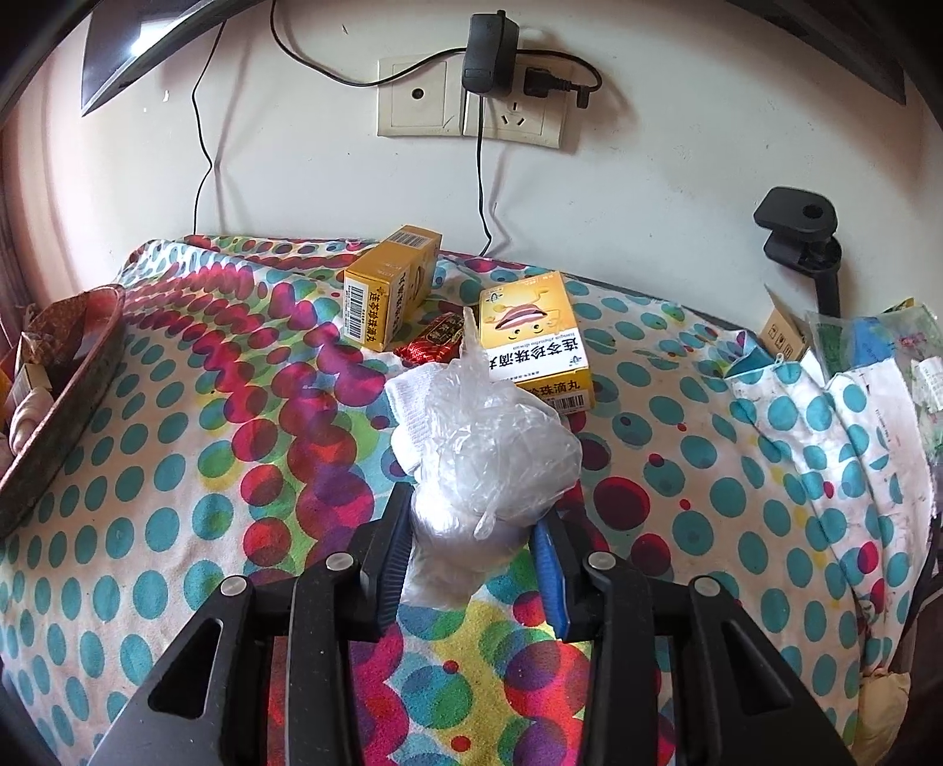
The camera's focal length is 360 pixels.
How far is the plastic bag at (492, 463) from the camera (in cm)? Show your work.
Physical span ≈ 4.2 cm
Endpoints: (423, 454), (578, 475)
Apparent span = √((578 - 423)² + (475 - 454)²) = 156 px
Distance from the camera = focal length · physical span / apparent span = 360 · 4.2 / 156 = 9.7 cm
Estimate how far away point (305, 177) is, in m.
0.31
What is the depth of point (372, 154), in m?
0.29
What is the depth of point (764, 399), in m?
0.19
